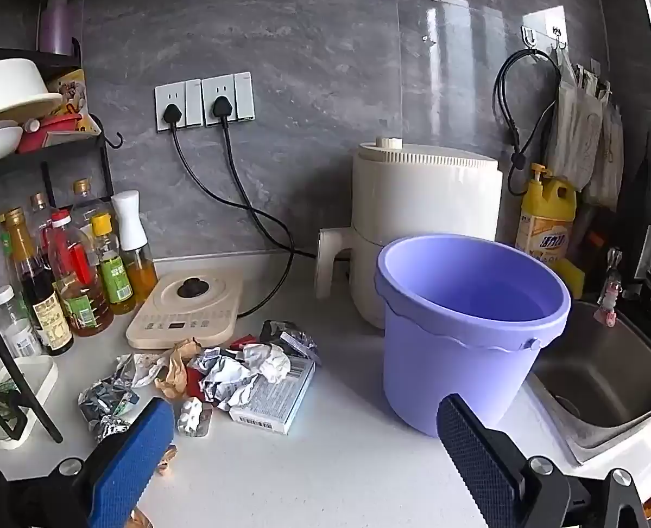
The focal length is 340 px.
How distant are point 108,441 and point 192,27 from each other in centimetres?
62.7

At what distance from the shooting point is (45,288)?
1.253 ft

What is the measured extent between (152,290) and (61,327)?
0.183m

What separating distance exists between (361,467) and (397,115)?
549mm

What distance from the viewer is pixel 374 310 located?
46.9cm

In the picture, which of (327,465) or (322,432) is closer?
(327,465)

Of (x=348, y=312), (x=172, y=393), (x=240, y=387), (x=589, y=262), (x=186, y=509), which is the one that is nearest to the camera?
(x=186, y=509)

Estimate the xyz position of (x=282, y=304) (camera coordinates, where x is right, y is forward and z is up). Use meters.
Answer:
(-0.071, 0.552, -0.068)

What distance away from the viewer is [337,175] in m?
0.591

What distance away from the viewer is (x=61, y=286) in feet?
1.373

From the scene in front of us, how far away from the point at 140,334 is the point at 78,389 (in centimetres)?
12.6

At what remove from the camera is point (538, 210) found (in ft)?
1.870

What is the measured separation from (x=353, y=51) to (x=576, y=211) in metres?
0.585

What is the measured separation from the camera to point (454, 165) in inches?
14.51

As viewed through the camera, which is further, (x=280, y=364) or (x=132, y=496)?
(x=280, y=364)

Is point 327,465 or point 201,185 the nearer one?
point 327,465

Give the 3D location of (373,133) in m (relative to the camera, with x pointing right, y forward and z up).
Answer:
(0.088, 0.566, 0.236)

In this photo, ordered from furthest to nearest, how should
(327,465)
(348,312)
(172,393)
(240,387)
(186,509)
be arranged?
1. (348,312)
2. (172,393)
3. (240,387)
4. (327,465)
5. (186,509)

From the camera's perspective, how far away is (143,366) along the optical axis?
38.4 centimetres

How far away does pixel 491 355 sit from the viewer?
0.227 meters

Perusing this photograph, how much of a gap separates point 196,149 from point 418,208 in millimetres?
395

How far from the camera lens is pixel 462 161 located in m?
0.370

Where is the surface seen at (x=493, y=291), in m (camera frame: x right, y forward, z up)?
(0.205, 0.370, -0.029)
